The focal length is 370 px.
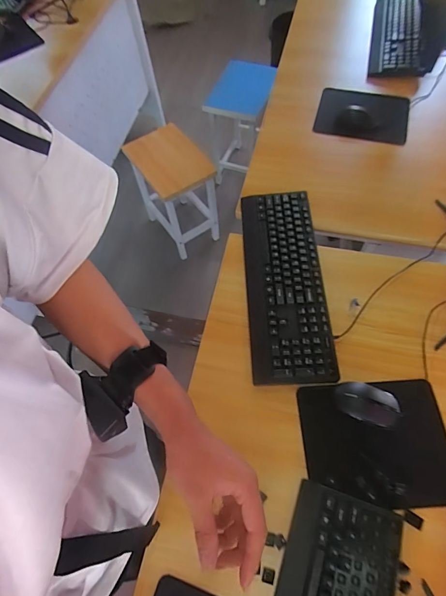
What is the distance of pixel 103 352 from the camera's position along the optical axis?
14.98 inches

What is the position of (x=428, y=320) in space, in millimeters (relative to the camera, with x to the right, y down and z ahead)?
(391, 42, 705)

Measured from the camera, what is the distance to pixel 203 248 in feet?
5.690

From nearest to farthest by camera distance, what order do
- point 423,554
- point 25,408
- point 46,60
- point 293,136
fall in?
point 25,408 → point 423,554 → point 293,136 → point 46,60

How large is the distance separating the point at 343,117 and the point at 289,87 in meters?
0.210

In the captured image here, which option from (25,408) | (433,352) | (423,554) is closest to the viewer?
(25,408)

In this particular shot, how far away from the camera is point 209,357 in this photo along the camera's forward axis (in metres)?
0.708

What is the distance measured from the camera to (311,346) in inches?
26.46

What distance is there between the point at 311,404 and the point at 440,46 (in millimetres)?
1022

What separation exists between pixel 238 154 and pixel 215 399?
64.01 inches

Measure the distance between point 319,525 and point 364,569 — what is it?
7.7 centimetres

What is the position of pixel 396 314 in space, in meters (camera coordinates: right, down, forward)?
(0.334, 0.032, 0.712)

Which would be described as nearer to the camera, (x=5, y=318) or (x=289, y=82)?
(x=5, y=318)

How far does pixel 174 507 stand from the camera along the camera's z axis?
0.587 meters

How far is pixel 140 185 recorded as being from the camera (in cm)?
163.6

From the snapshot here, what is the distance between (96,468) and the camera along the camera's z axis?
390 mm

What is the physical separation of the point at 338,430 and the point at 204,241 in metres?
1.218

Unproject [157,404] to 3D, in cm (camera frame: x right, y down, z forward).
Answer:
(-6.2, 10.2, 35.3)

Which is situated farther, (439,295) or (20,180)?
(439,295)

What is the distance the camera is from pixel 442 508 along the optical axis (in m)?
0.564

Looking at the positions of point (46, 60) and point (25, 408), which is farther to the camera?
point (46, 60)

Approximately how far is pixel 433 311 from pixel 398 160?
1.372 feet

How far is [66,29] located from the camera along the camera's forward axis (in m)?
1.322
